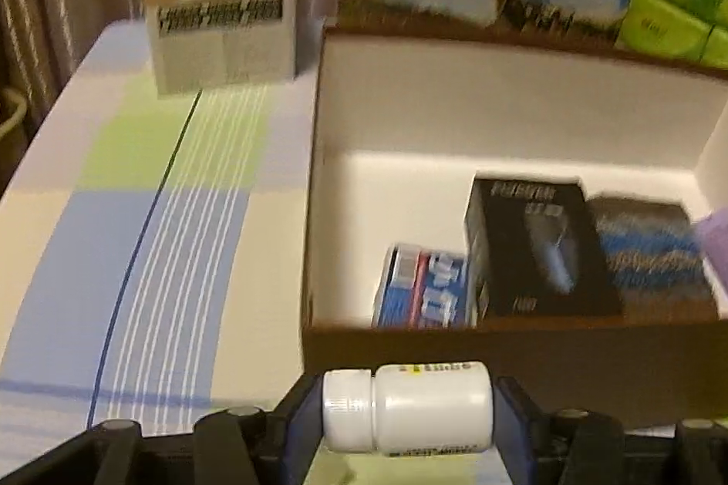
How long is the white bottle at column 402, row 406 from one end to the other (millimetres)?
40
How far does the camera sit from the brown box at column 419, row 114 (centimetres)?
43
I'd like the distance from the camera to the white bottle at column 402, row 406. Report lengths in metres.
0.13
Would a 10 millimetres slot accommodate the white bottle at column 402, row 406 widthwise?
No.
